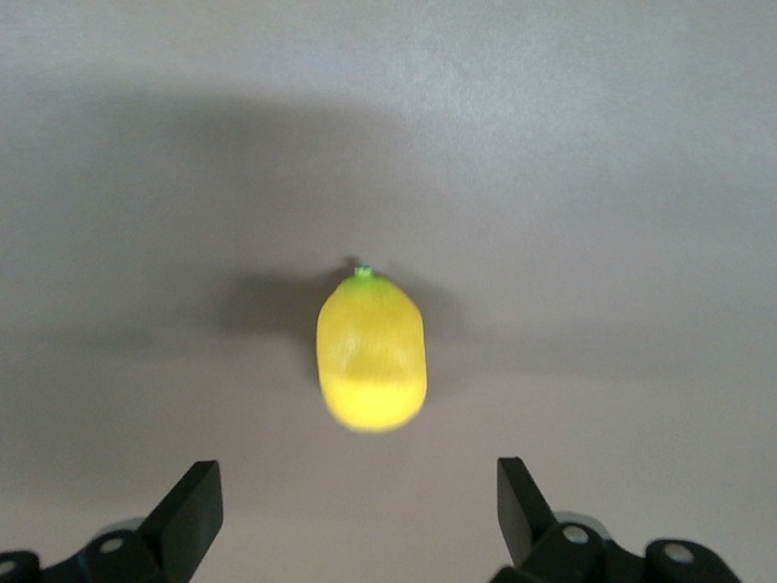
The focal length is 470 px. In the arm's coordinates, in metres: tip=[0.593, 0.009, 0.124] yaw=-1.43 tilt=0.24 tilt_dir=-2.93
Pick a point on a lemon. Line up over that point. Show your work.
Lemon: at (370, 352)
Going straight down, the gripper lands at: (364, 370)
Gap right in the picture: about 0.003 m
Gap up in the picture: about 0.009 m
Picture right, in the arm's axes = (cos(yaw), sin(yaw)) = (cos(-1.43), sin(-1.43)) = (0.140, -0.990)
Picture up, in the arm's axes = (-sin(yaw), cos(yaw)) = (0.990, 0.140)
Move = gap right * picture right + gap up * picture up = 0.003 * (0.140, -0.990) + 0.009 * (0.990, 0.140) = (0.009, -0.002) m
Target = tip + move = (0.593, 0.009) + (0.009, -0.002) = (0.602, 0.007) m
Length of the move = sqrt(0.009^2 + (-0.002)^2) = 0.009 m
Already lined up (within 0.02 m)? 0.009 < 0.02, so yes
